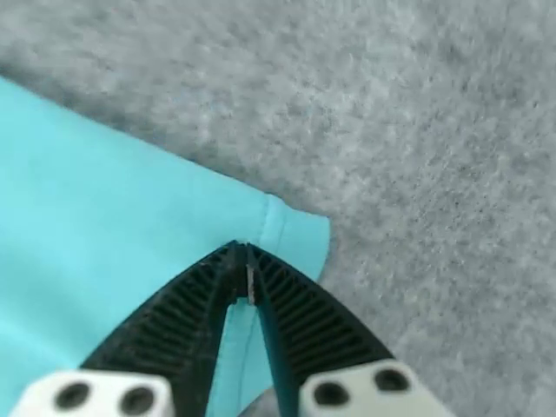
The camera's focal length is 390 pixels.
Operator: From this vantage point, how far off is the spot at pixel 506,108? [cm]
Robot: About 15.4 cm.
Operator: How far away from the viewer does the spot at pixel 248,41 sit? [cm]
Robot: I'd say 13.1 cm.
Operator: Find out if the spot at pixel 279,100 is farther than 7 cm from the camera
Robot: yes
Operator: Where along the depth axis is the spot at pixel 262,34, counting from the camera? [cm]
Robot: The spot at pixel 262,34 sits about 13.2 cm away.
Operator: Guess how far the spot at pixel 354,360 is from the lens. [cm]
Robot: Maybe 8.4 cm.
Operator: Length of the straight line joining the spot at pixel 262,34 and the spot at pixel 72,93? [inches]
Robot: My estimate is 2.5 in.
